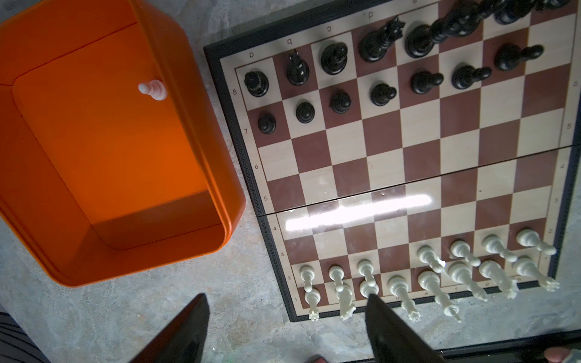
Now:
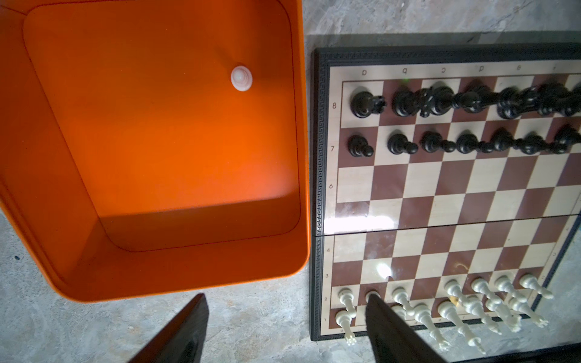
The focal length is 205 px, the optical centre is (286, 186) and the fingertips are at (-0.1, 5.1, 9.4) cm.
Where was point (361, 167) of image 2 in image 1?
[279, 143]
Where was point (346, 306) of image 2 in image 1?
[305, 281]
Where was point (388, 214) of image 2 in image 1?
[322, 184]
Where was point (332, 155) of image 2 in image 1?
[248, 138]
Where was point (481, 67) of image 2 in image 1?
[370, 13]
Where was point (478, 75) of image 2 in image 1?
[370, 22]
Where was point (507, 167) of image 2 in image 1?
[443, 109]
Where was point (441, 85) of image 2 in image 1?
[330, 44]
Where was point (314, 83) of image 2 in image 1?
[212, 77]
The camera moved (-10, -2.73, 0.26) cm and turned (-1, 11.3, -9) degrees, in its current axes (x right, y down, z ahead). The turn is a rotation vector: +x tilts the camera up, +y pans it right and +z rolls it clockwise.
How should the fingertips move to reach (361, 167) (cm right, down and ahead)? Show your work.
Match in image 1: (279, 143)
Lens distortion: small
Without the rotation = (279, 143) rotated by (1, -11.3, 9) degrees = (245, 134)
Parallax in x = 245 − 361 = -116 px
Pixels from centre = 245 − 286 = -41 px
Depth = (focal length × move right − pixels from centre × move ahead) / parallax = (205 × (-10) − (-41) × 0.26) / (-116) = (-2050 − (-10.66)) / (-116) = -2039.34 / (-116) = 17.6 cm
Right of the camera = (x − centre x) × depth / focal length = (361 − 286) × 17.6 / 205 = 6.4 cm
Down from the camera = (y − centre y) × depth / focal length = (167 − 186) × 17.6 / 205 = -1.6 cm
From the fingertips = (right, down, depth) − fingertips = (6.4, -1.6, 17.6) − (-0.1, 5.1, 9.4) = (6.5, -6.7, 8.2) cm
Would the fingertips close on that exact spot? no
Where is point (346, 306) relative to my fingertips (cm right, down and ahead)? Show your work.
Match in image 1: (305, 281)
Lens distortion: small
Without the rotation = (305, 281) rotated by (1, -11.3, 9) degrees = (250, 276)
Parallax in x = 250 − 346 = -96 px
Pixels from centre = 250 − 286 = -36 px
Depth = (focal length × move right − pixels from centre × move ahead) / parallax = (205 × (-10) − (-36) × 0.26) / (-96) = (-2050 − (-9.36)) / (-96) = -2040.64 / (-96) = 21.3 cm
Right of the camera ≈ 6.3 cm
Down from the camera ≈ 11.7 cm
From the fingertips = (right, down, depth) − fingertips = (6.3, 11.7, 21.3) − (-0.1, 5.1, 9.4) = (6.4, 6.6, 11.9) cm
Would the fingertips close on that exact spot? no
